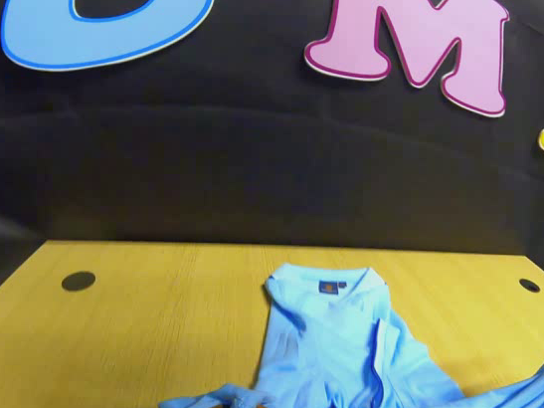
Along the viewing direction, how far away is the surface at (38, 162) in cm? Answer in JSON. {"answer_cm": 38.6}
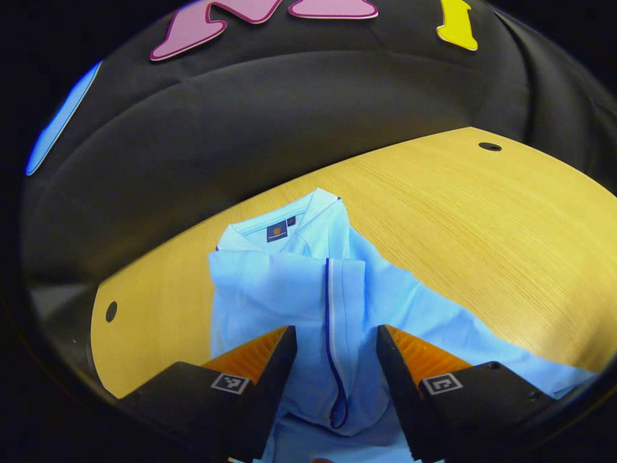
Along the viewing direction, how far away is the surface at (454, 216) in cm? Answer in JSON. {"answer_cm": 19.3}
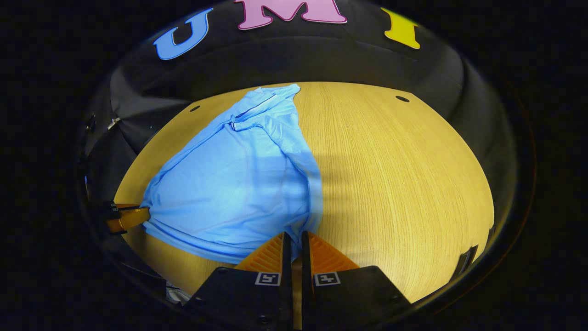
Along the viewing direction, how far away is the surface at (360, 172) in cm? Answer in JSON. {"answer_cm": 18.1}
